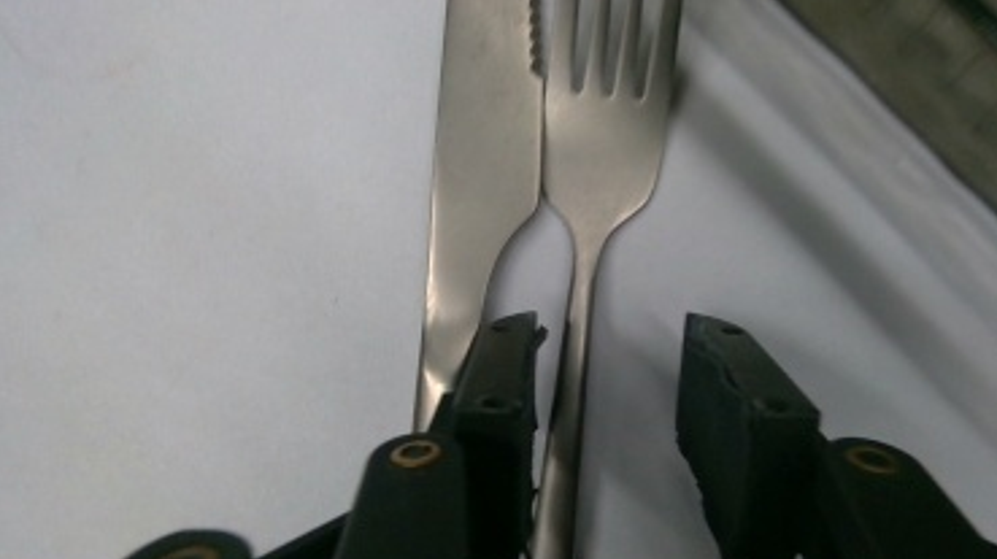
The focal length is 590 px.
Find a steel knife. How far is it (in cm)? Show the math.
Position in the image: (479, 155)
Edges: (430, 207), (530, 214)
Size in the image = √((530 - 430)² + (214 - 207)²) = 100 px
Physical size ≈ 2.0 cm
Distance from the camera = focal length · physical size / size in the image = 590 · 2.0 / 100 = 11.8 cm
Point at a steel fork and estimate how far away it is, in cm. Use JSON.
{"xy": [614, 114], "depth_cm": 11.0}
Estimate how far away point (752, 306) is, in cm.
11.2
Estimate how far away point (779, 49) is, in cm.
11.1
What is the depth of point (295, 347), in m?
0.118
